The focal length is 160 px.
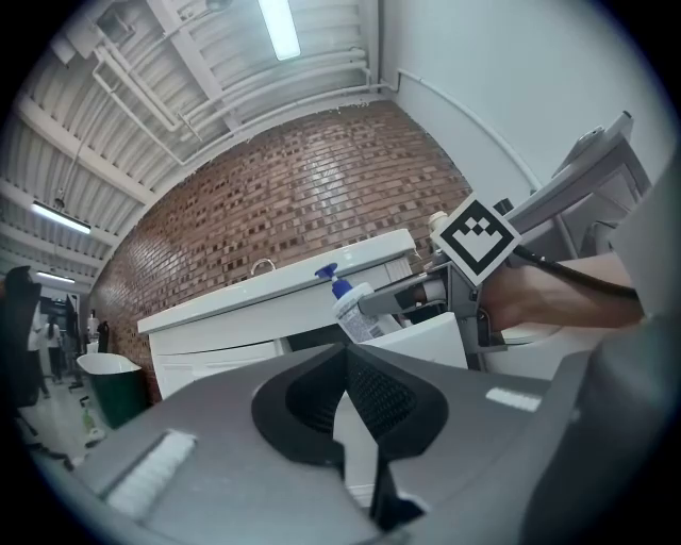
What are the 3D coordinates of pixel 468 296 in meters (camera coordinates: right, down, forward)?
(0.122, 0.025, 0.131)

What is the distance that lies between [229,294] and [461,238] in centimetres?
44.2

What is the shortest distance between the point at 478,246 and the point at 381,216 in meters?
0.816

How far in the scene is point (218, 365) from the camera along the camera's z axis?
34.3 cm

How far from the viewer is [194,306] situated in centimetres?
34.0

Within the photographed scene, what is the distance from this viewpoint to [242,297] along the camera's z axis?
1.092 feet

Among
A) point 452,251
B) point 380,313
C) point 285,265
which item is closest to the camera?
point 452,251

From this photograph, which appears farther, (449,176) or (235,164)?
(235,164)

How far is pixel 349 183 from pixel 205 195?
1215 mm

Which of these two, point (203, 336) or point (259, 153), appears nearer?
point (203, 336)

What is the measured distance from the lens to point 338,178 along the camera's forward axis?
3.120ft

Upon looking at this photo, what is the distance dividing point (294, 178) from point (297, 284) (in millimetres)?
959

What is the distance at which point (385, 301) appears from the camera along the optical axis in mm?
188

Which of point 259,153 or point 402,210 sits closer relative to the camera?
point 402,210

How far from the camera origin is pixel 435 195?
0.885 meters

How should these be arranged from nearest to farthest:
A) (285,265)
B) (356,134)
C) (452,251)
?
(452,251)
(285,265)
(356,134)

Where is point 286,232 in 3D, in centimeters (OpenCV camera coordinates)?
(-32.3, -22.5, 90.1)

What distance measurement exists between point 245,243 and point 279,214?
28.2cm

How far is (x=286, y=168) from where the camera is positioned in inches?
39.69

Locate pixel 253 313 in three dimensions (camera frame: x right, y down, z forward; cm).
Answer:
(-21.7, 10.5, 36.0)

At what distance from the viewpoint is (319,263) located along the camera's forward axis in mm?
329

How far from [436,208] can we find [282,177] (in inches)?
40.98

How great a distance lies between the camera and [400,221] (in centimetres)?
86.1
